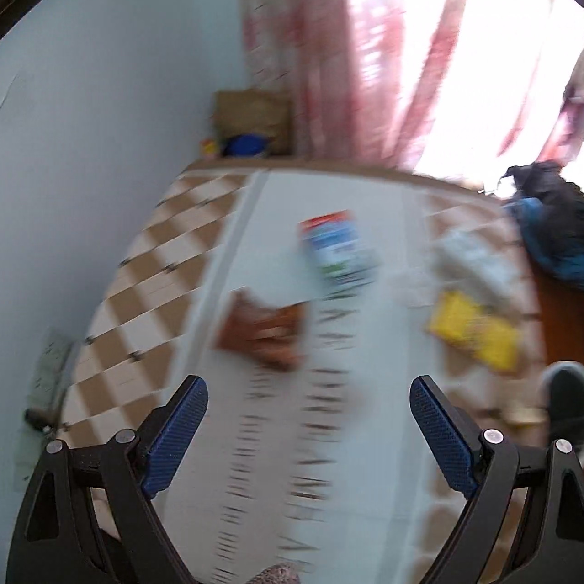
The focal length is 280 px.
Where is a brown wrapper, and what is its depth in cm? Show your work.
Position in the image: (262, 331)
Opposite edges: (223, 321), (298, 339)
Size in the image = sqrt((298 - 223)^2 + (339 - 321)^2) = 77 px
Real size ≈ 7.4 cm
Depth = focal length * real size / size in the image = 280 * 7.4 / 77 = 26.9 cm
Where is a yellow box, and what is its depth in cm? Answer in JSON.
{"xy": [472, 331], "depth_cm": 25.1}
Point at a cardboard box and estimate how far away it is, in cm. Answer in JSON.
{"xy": [252, 114], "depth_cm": 86.2}
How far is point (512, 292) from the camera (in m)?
0.283
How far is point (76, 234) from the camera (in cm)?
48.8
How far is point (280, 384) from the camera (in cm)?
24.7
